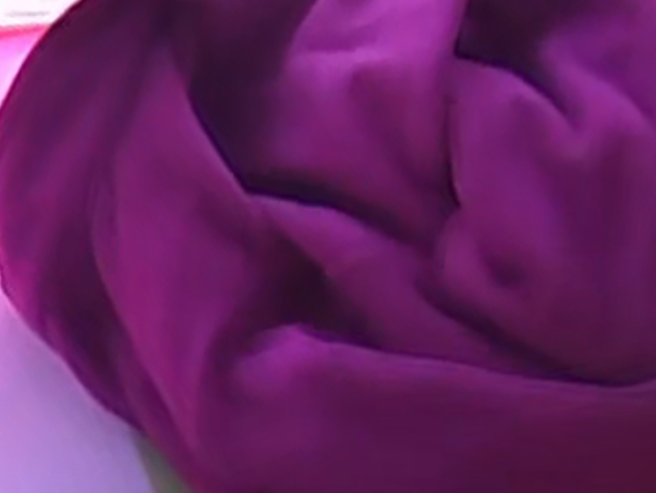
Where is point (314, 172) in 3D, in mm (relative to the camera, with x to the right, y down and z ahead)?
(-7, -34, 665)

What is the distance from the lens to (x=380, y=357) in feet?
2.024

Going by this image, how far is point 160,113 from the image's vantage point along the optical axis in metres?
0.672

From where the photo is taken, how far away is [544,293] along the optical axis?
610 mm

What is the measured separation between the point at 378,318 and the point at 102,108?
0.167 meters

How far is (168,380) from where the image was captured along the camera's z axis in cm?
65.1

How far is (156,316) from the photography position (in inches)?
25.76

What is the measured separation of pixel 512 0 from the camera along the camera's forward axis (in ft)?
2.275

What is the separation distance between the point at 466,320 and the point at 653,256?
82 millimetres

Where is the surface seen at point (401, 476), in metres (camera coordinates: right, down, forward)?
(0.031, 0.098, 0.615)

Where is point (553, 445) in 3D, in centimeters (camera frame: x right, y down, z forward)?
(9.2, 8.3, 60.5)

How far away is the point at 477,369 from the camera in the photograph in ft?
1.979

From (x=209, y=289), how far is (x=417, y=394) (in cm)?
11.1

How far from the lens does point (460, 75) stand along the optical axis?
0.669 metres

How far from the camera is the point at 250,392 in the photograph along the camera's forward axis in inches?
25.09
